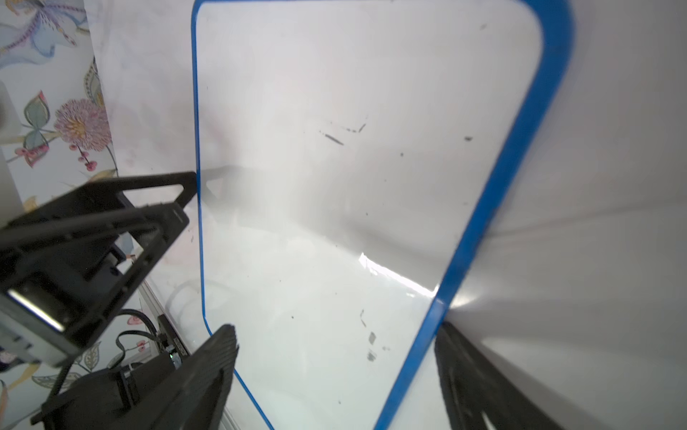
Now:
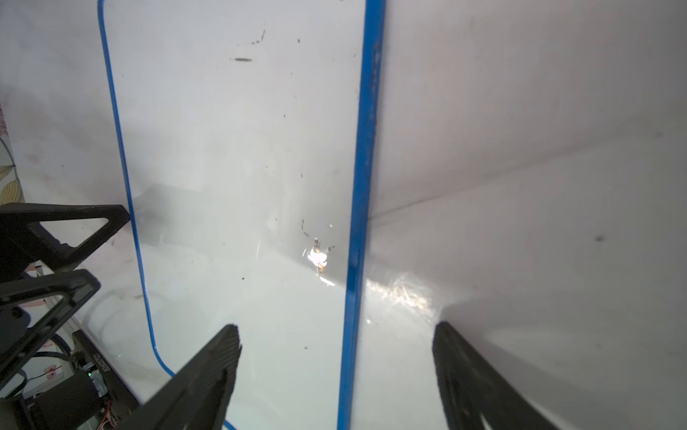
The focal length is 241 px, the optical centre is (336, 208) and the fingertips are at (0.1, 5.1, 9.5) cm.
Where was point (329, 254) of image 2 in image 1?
[419, 257]
